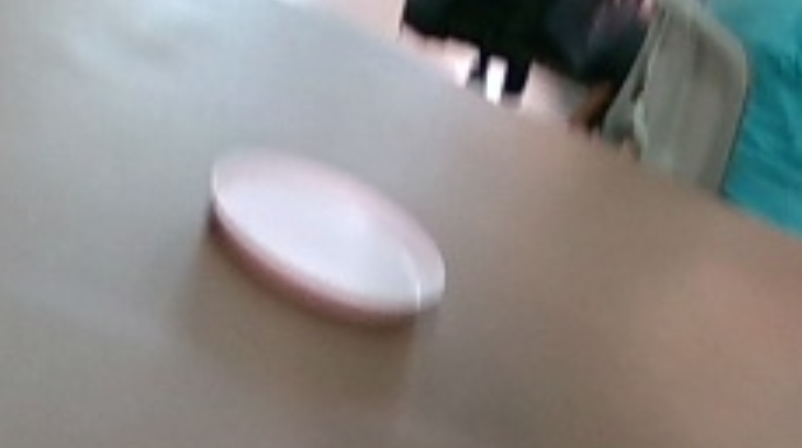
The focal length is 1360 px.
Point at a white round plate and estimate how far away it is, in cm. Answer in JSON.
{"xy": [309, 229], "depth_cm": 99.5}
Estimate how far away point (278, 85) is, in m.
1.255
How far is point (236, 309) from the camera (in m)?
0.875
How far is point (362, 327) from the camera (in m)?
0.943
